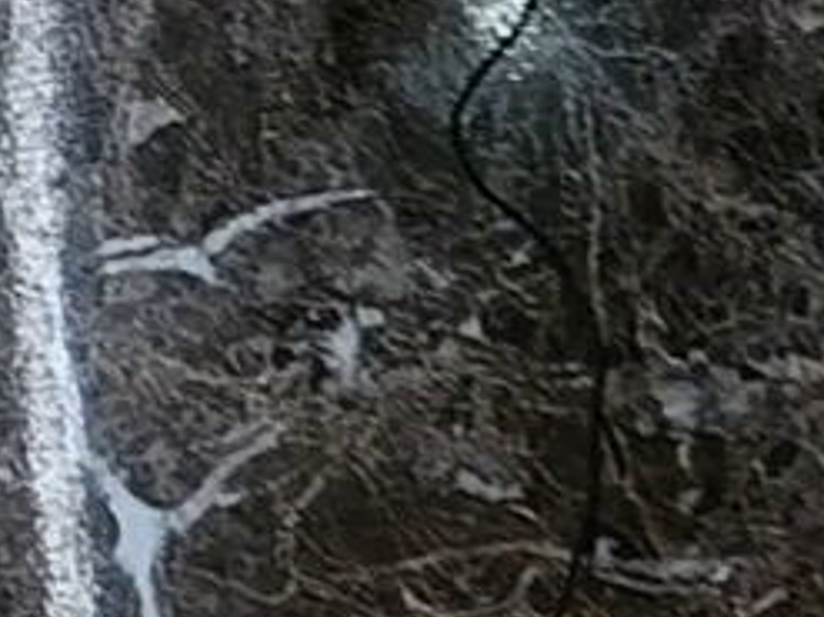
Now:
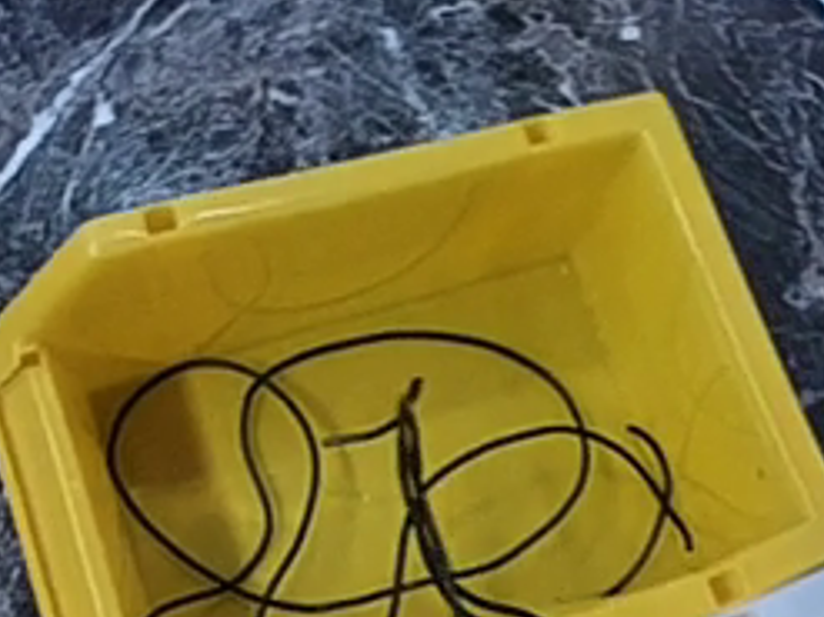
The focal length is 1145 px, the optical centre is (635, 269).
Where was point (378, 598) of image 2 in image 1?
out of view
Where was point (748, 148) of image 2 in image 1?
out of view
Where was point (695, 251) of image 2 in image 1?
out of view
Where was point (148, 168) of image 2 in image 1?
out of view
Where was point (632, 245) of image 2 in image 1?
out of view
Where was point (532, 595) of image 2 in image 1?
out of view
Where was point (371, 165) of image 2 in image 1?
out of view
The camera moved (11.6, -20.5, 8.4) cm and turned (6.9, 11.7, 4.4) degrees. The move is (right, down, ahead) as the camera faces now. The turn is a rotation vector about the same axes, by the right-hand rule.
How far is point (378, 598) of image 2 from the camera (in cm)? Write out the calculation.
In image 1: out of view, so can't triangulate
Estimated depth ≈ 28.0 cm
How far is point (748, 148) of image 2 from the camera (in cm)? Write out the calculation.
In image 1: out of view, so can't triangulate
Estimated depth ≈ 37.6 cm
